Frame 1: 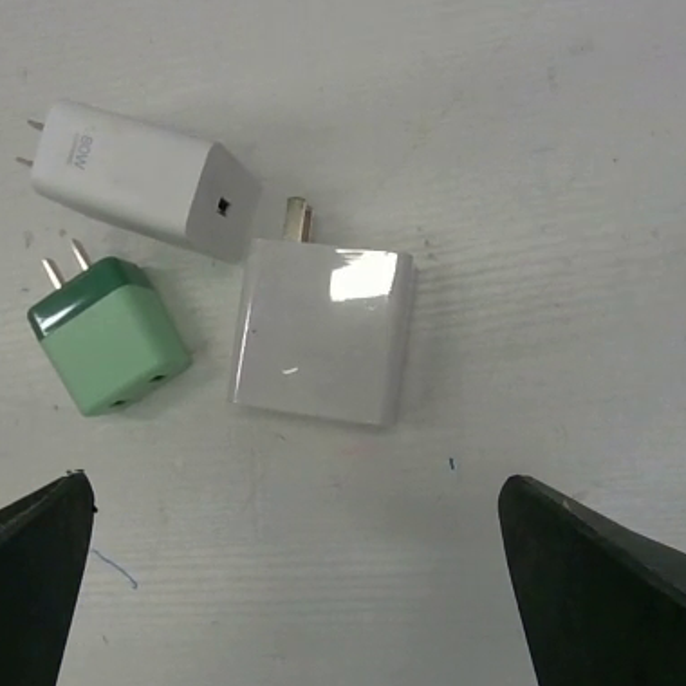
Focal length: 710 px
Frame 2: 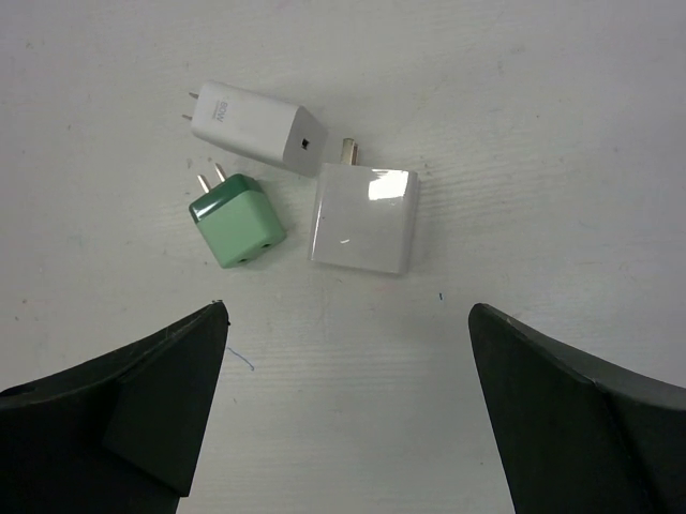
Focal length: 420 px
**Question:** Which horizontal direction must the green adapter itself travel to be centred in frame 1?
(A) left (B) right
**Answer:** B

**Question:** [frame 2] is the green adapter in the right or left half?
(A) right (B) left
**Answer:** B

